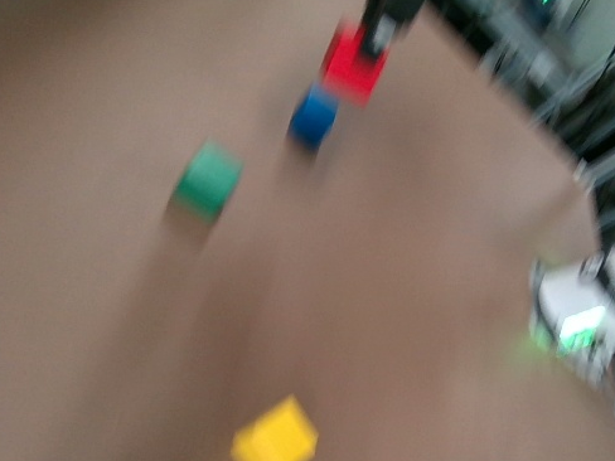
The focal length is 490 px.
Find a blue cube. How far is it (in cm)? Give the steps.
Location: (314, 116)
Edges: (298, 142), (329, 93)
Size in pixels = √((329 - 298)² + (142 - 93)²) = 58 px
True size ≈ 8.2 cm
Distance = focal length · true size / size in pixels = 490 · 8.2 / 58 = 69.3 cm
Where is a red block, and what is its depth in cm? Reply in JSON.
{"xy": [352, 62], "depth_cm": 55.5}
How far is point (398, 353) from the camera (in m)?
0.66
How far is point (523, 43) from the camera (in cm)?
190.6
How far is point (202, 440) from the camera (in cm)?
44.8
